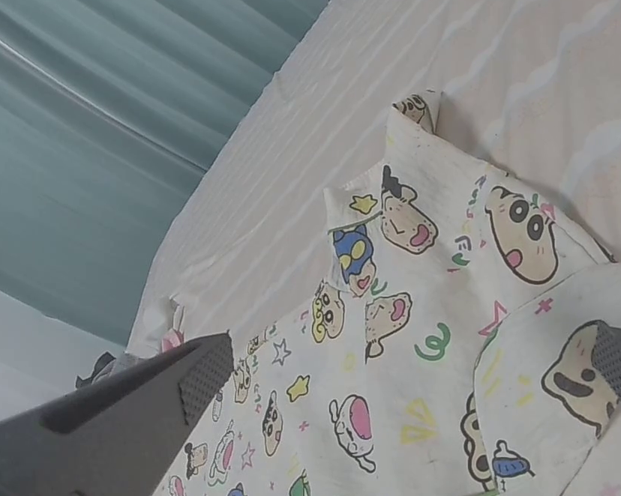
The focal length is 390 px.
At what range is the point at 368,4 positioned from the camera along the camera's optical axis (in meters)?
0.614

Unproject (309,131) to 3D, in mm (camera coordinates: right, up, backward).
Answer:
(-5, 173, -569)

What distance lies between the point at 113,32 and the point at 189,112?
45.7 centimetres

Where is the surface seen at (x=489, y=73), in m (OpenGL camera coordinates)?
(0.129, 0.124, -0.242)

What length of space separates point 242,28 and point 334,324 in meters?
1.425

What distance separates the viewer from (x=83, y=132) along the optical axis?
1642 millimetres

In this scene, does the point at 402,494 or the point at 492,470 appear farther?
the point at 402,494

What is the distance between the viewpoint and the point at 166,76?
4.890 feet

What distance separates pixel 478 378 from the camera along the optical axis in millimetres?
165

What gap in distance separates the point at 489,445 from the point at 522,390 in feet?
0.109

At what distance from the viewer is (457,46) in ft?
0.965

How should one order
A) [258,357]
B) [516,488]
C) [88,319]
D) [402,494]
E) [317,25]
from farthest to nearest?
[88,319]
[317,25]
[258,357]
[402,494]
[516,488]

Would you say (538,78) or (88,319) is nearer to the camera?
(538,78)

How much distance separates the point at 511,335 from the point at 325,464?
0.154 metres

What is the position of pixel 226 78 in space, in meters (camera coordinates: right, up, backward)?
(-0.370, 0.674, -1.507)

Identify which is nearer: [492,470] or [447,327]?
[492,470]

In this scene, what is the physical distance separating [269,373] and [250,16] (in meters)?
1.403

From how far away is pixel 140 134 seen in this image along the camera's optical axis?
5.447ft

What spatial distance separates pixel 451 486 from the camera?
166 mm

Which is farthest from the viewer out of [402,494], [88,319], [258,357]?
[88,319]

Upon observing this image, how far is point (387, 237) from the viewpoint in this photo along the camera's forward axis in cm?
23.2

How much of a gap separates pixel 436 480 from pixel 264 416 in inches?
8.16

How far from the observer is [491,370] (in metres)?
0.156
